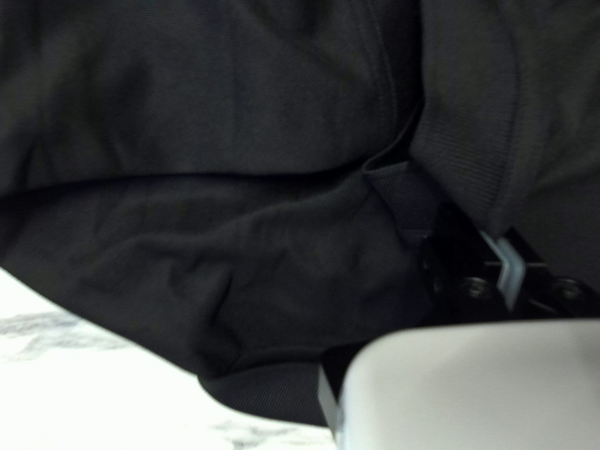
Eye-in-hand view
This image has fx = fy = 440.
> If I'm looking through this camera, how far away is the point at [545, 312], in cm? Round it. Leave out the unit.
11
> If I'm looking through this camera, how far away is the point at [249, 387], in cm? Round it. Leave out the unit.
20
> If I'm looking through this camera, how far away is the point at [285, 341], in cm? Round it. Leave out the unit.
21
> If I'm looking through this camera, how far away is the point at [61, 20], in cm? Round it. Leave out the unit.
15
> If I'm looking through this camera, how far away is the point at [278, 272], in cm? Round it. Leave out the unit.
19
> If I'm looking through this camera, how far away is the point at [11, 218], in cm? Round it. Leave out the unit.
18
